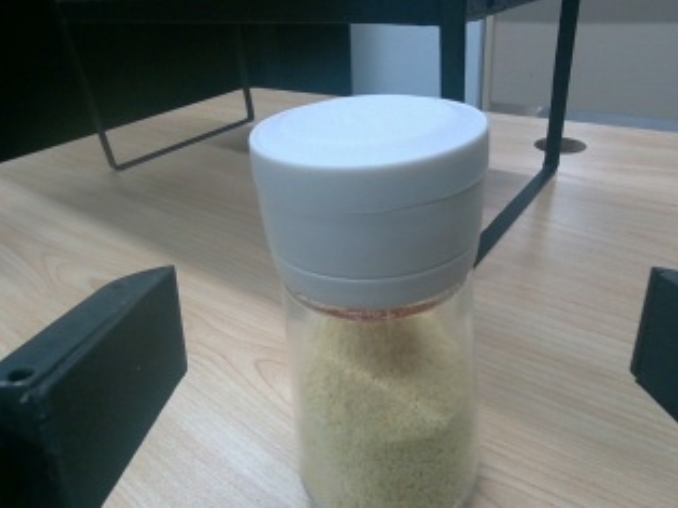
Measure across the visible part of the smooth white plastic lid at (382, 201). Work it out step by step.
Real span ≈ 5.1 cm
Endpoints: (261, 201), (481, 201)
Span in the image = 481 − 261 = 220 px
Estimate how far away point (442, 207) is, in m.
0.102
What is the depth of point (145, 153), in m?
0.550
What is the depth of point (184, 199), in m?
0.433
